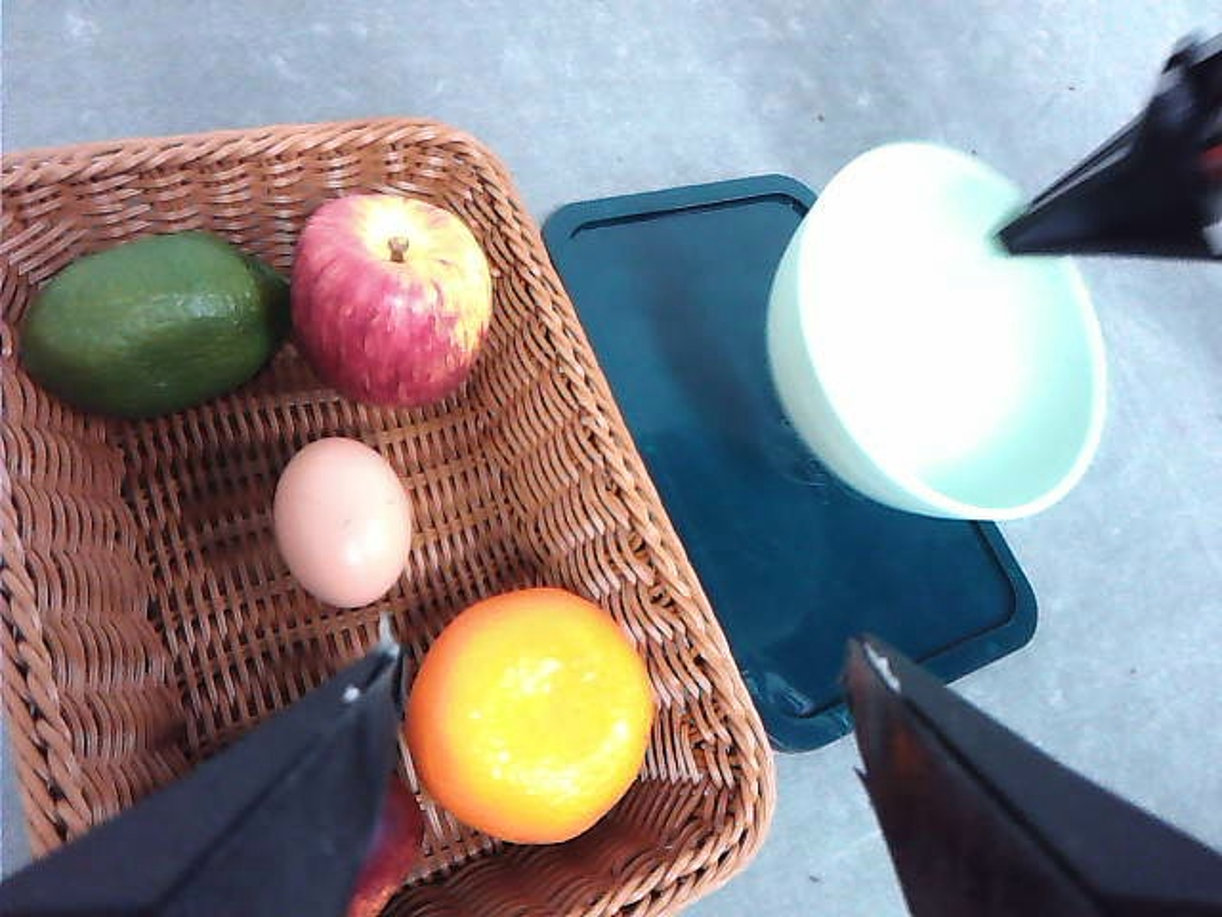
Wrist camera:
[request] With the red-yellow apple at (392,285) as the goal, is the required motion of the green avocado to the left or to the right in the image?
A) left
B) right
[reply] B) right
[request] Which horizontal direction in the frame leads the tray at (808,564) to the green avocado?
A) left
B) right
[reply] A) left
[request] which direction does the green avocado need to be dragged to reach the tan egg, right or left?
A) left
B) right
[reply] B) right
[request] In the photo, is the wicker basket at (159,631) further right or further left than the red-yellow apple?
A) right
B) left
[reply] B) left
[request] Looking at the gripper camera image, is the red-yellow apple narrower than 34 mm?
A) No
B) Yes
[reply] A) No
